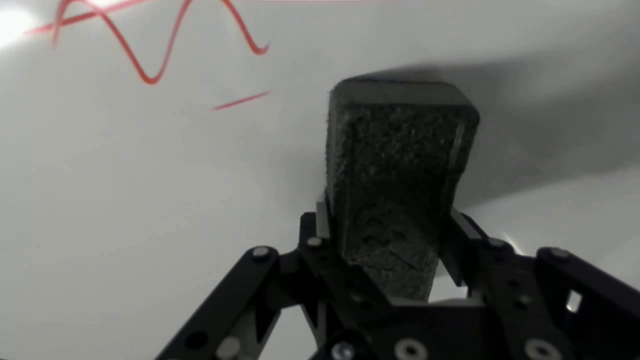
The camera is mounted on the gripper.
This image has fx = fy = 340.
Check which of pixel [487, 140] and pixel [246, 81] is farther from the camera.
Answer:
pixel [487, 140]
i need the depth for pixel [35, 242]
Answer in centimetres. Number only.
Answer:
17.2
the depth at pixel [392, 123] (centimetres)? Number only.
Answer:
12.2
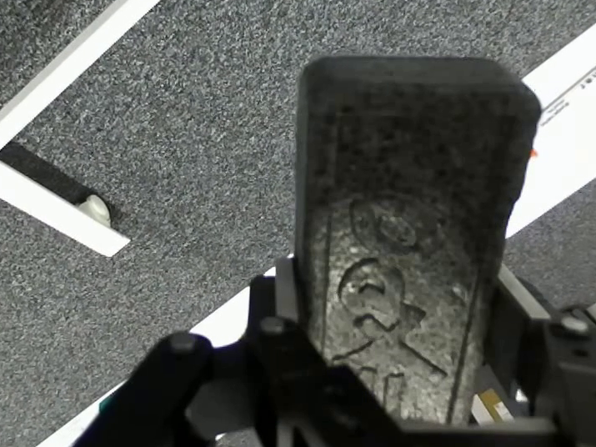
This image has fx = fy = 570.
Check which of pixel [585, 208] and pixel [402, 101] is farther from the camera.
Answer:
pixel [585, 208]
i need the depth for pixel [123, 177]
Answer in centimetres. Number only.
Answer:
119.2
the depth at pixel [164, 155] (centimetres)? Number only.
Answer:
119.5
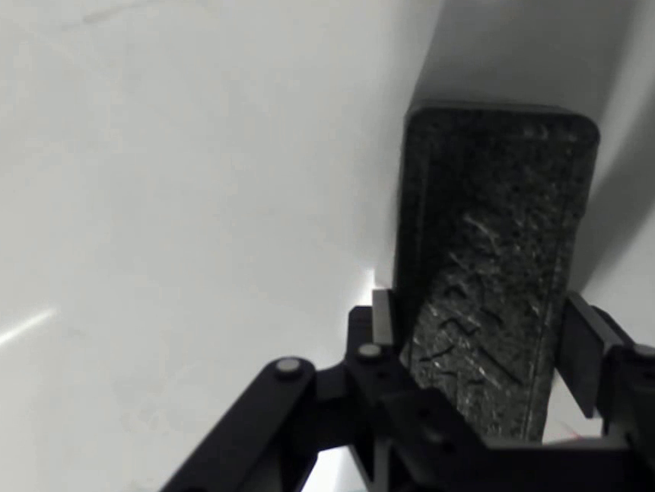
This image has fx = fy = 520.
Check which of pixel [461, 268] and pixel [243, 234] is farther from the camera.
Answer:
pixel [243, 234]
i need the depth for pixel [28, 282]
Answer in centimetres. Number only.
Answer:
20.8
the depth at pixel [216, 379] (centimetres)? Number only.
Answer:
21.1
